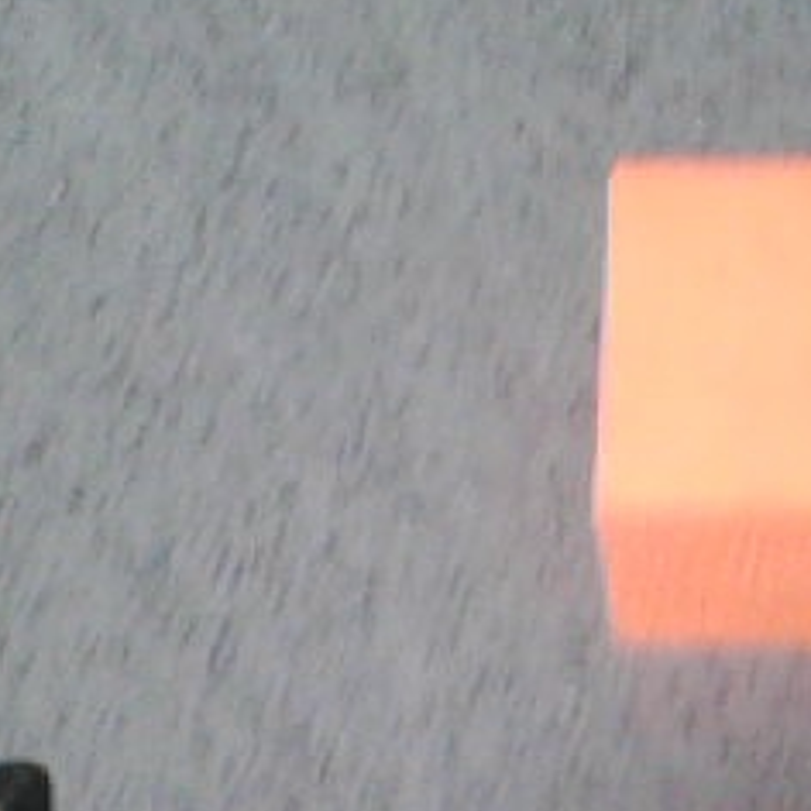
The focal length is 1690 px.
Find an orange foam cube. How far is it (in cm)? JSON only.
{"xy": [792, 438], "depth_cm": 26.2}
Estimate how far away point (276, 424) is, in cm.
33.6
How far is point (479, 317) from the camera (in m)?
0.344
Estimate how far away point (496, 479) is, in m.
0.328
